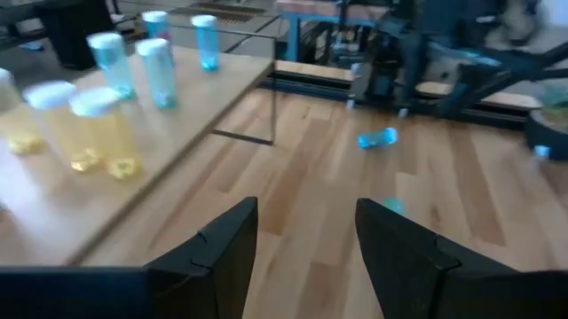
If someone said the blue bottle at [204, 22] is to the right of the yellow bottle at [95, 105] in this photo, would they be wrong?
no

From the camera's view, can you rule out the white cap at [46, 96] being to the right of the blue bottle at [204, 22]?
yes

Splitting the image down the middle and listing items per half, on which half's list, left or right, does the white cap at [46, 96] not appear?
right

Hand placement for shoving the yellow bottle at [95, 105] toward the gripper: left or right side of it, from the camera's view?
left

